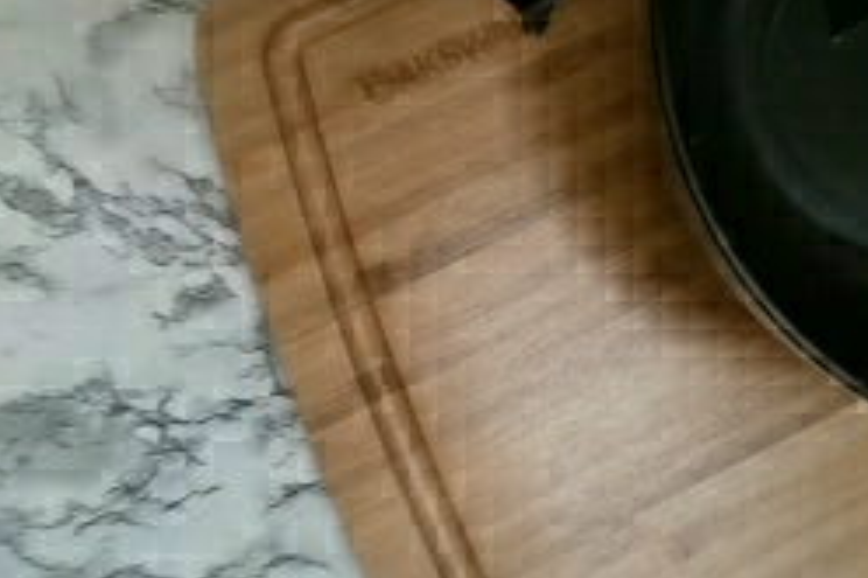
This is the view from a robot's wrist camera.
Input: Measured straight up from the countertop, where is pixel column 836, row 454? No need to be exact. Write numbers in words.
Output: Fifteen millimetres.
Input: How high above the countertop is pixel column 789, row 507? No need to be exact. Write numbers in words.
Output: Sixteen millimetres.
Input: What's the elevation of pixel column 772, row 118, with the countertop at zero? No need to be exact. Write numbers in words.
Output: Twenty millimetres.
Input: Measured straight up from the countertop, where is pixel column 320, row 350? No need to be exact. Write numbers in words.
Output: Eighteen millimetres.
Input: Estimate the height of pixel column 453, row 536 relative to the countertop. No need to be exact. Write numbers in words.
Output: Seventeen millimetres.
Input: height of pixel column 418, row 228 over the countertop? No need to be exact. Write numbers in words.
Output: Eighteen millimetres.
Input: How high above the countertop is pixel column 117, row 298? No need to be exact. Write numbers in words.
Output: Zero millimetres.
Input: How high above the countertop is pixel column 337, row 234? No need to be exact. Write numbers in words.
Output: Seventeen millimetres.
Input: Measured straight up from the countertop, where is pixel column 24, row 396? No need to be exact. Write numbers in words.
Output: Zero millimetres.
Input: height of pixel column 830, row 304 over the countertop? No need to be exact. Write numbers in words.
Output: Thirty-one millimetres.
